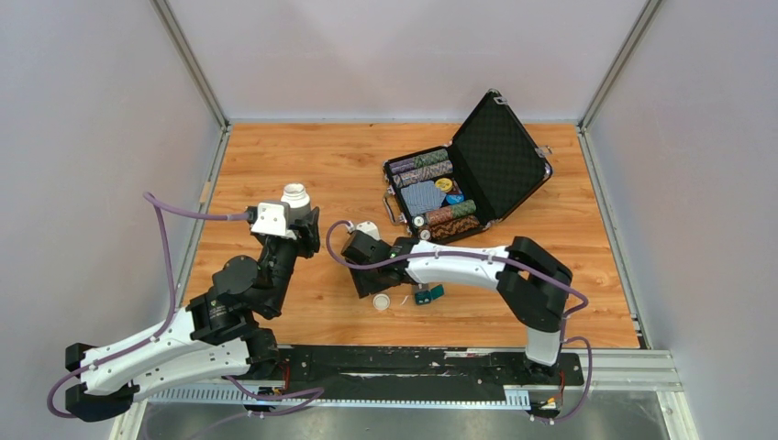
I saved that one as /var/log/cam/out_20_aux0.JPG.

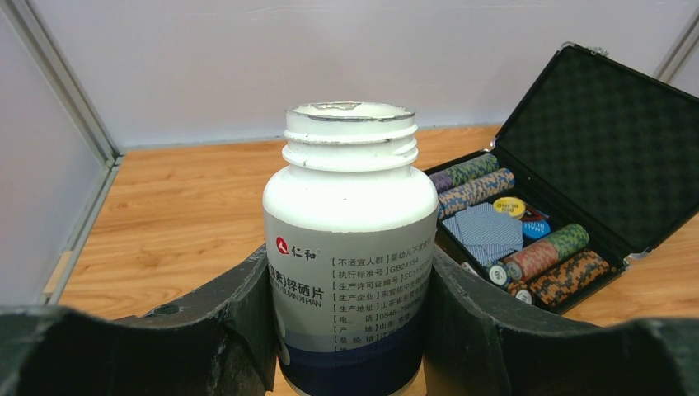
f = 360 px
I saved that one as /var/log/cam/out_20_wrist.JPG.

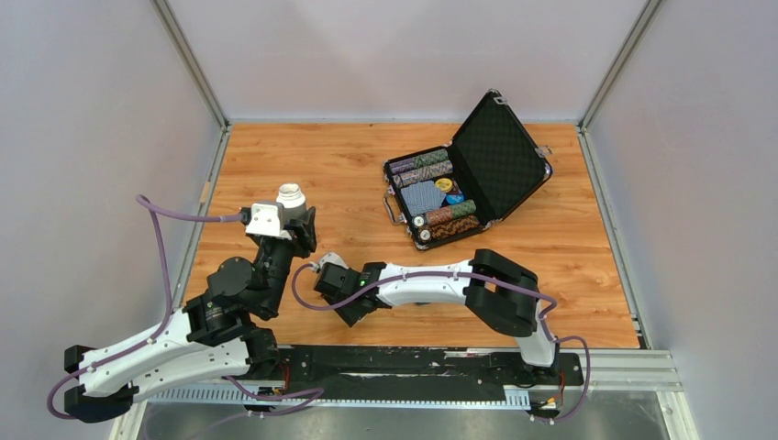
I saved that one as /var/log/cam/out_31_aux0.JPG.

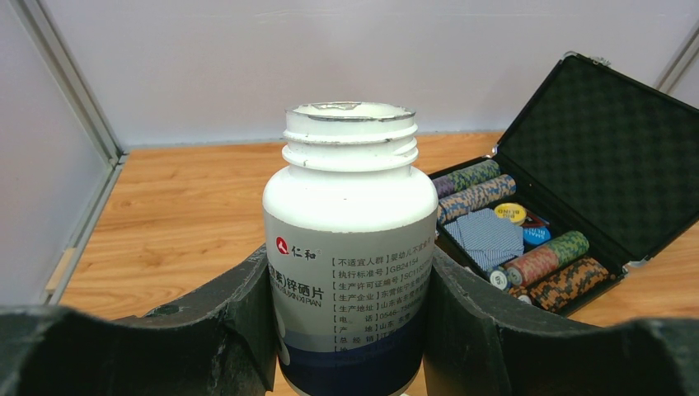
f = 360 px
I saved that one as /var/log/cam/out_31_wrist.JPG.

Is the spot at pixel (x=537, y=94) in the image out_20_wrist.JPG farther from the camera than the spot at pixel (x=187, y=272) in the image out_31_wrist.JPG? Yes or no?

Yes.

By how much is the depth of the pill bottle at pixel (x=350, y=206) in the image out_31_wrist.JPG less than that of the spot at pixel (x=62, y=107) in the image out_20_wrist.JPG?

515 mm.

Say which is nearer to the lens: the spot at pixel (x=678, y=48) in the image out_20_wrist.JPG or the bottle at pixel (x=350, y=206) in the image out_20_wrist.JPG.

The bottle at pixel (x=350, y=206) in the image out_20_wrist.JPG.

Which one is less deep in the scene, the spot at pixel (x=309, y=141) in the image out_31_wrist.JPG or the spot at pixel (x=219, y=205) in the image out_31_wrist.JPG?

The spot at pixel (x=309, y=141) in the image out_31_wrist.JPG.

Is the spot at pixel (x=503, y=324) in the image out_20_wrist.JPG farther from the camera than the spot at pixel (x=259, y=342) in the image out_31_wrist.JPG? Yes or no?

No.

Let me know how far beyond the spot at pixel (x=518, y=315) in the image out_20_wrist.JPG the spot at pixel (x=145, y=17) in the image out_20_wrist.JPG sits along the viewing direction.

489 mm.

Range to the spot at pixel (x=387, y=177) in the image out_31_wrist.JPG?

86 mm.

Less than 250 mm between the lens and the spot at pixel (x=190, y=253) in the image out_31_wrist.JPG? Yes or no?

No.

